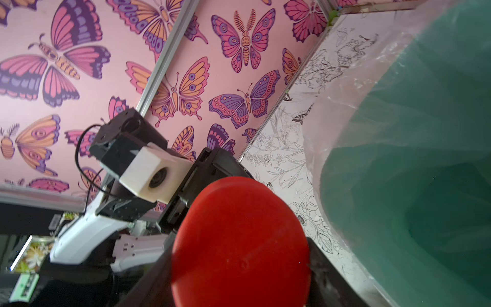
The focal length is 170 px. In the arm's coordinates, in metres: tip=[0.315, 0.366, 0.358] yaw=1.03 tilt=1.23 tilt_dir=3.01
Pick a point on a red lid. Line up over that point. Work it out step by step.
Red lid: pixel (241, 250)
Where the gripper would land: (242, 249)
Gap right in the picture ≈ 0.015 m
Gap up in the picture ≈ -0.002 m
Picture right, in the arm's axes = (cos(yaw), sin(yaw)) = (cos(1.03), sin(1.03)) = (0.515, 0.857)
Picture up, in the arm's axes = (-sin(yaw), cos(yaw)) = (-0.857, 0.515)
Move = gap right × picture right + gap up × picture up = 0.015 × (0.515, 0.857) + (-0.002) × (-0.857, 0.515) = (0.009, 0.012) m
New position = tip + move = (0.315, 0.366) + (0.009, 0.012) = (0.324, 0.378) m
Distance to move = √(0.009² + 0.012²) = 0.015 m
Lined up to begin with (within 0.02 m)? 0.015 < 0.02, so yes
